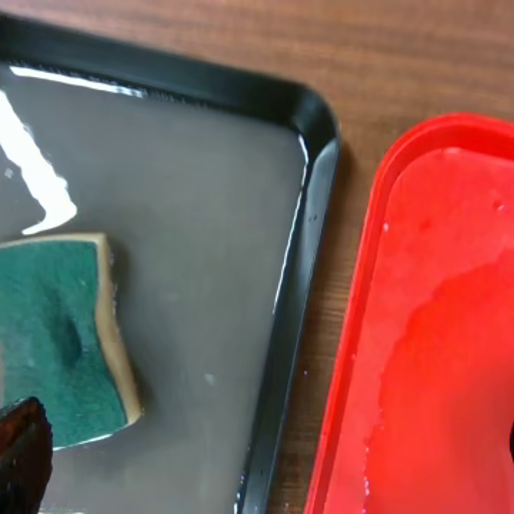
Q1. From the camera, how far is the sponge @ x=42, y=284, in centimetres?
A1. 19.4 cm from the camera.

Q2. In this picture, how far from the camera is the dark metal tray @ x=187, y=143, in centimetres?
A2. I'd estimate 23.0 cm.

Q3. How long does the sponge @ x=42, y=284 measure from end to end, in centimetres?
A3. I make the sponge @ x=42, y=284 about 8.8 cm.

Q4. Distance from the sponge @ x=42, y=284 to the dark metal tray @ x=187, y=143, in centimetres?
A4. I'd say 9.4 cm.

